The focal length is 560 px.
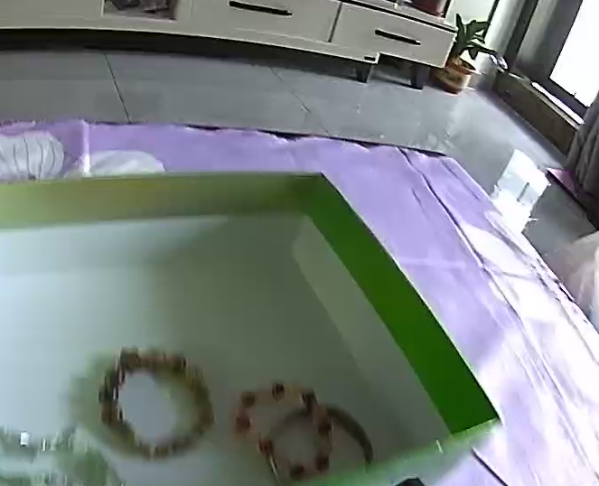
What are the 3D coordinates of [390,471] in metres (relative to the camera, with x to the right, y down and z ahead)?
(0.042, 0.093, 0.218)

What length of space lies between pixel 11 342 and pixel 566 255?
124.5 centimetres

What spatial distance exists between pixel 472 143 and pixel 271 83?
0.857m

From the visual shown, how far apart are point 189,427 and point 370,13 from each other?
2.029m

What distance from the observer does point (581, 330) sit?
1.614ft

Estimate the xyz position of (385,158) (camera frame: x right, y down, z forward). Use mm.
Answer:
(99, -95, 618)

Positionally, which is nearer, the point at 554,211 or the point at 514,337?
the point at 514,337

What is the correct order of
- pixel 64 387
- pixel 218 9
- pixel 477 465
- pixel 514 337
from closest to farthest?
pixel 64 387 < pixel 477 465 < pixel 514 337 < pixel 218 9

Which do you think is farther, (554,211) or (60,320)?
(554,211)

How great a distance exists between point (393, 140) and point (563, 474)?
162.6 centimetres

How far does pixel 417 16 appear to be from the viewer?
6.936 feet

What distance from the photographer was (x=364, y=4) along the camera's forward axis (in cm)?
197.8

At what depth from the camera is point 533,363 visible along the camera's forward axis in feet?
1.389

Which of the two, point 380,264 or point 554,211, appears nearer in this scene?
point 380,264

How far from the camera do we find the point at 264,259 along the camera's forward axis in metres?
0.398

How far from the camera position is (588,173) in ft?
7.076

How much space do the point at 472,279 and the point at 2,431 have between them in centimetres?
39.7

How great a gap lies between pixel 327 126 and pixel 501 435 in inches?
59.70

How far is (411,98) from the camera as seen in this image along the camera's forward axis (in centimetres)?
230.5

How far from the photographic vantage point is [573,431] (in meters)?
0.380

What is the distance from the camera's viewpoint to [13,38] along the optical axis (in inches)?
62.24

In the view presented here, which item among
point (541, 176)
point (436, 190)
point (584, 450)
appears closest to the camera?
point (584, 450)

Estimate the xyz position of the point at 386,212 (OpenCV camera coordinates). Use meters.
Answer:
(0.082, -0.029, 0.519)
